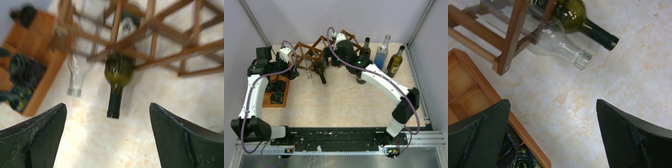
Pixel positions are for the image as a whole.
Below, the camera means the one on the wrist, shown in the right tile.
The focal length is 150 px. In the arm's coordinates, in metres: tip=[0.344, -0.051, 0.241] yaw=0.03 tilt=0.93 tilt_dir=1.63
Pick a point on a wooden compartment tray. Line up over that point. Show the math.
Wooden compartment tray: at (454, 84)
Where the gripper would land: (556, 97)
Gap right in the picture ≈ -0.251 m
Gap up in the picture ≈ 0.032 m
Picture right, in the arm's axes = (cos(yaw), sin(yaw)) = (cos(0.03), sin(0.03)) = (1.000, 0.030)
Picture up, in the arm's axes = (-sin(yaw), cos(yaw)) = (-0.030, 1.000)
Move = gap right × picture right + gap up × picture up = -0.251 × (1.000, 0.030) + 0.032 × (-0.030, 1.000) = (-0.252, 0.024) m
Target = tip + move = (0.344, -0.051) + (-0.252, 0.024) = (0.092, -0.027) m
Distance to move = √((-0.252)² + 0.024²) = 0.253 m
Lined up before the move (within 0.02 m)? 0.253 ≥ 0.02, so no
